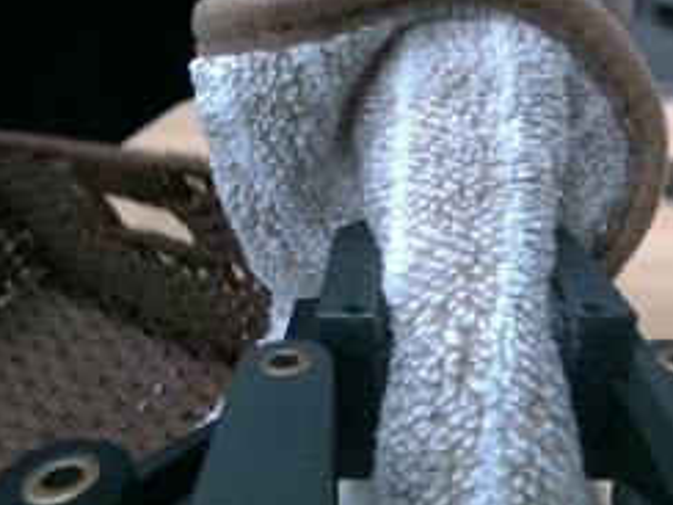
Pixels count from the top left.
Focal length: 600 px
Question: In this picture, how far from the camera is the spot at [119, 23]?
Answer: 132.0 cm

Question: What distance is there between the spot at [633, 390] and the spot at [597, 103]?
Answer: 5.6 cm

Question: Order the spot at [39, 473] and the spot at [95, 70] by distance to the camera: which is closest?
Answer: The spot at [39, 473]

